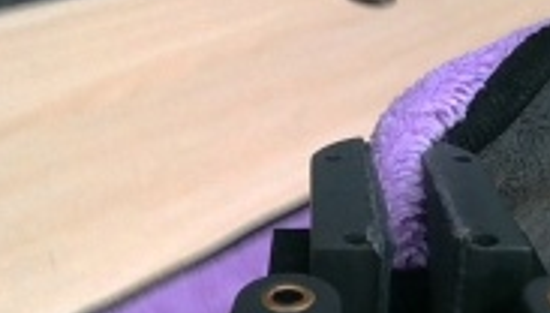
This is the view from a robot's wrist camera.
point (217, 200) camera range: 343 millimeters
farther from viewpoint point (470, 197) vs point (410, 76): point (410, 76)
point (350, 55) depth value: 459 millimeters
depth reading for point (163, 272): 307 millimeters
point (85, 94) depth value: 393 millimeters
